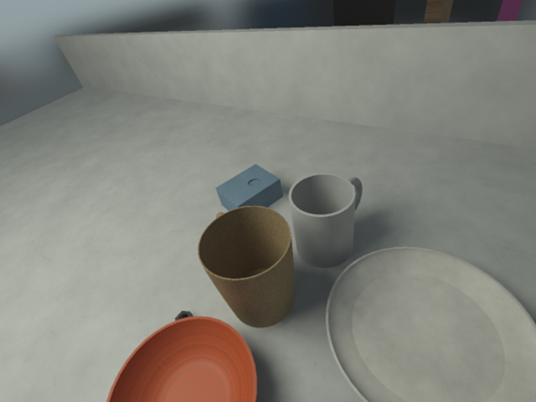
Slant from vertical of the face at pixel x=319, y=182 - 0°
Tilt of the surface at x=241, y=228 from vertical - 3°
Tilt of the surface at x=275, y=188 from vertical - 0°
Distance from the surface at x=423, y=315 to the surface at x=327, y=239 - 12.5 cm
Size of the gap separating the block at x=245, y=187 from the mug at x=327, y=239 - 8.0 cm
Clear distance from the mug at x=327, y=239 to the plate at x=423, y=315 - 1.7 cm
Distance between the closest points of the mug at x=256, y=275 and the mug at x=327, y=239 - 2.5 cm
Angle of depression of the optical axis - 42°
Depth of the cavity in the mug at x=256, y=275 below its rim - 10.7 cm
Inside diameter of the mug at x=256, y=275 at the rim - 9.1 cm
